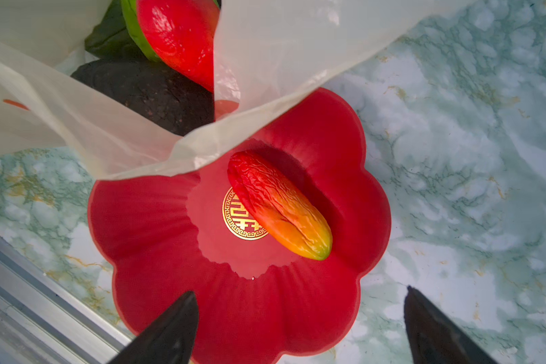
Prompt: Could you tell me how long the red-to-yellow mango seen at column 280, row 207 is in the real world? A rough figure will do. Don't use digits.
Response: five inches

Prompt: Say the depth of the dark avocado. A rough figure will do. Don't use digits.
Response: six inches

Prompt: Tell me the distance from the viewpoint to the bag mango seen at column 178, row 27. A rough figure will do. Don't use digits.
Response: five inches

Prompt: I'm wondering whether the red-to-yellow mango seen at column 280, row 207 is less wide than 4 inches.
Response: yes

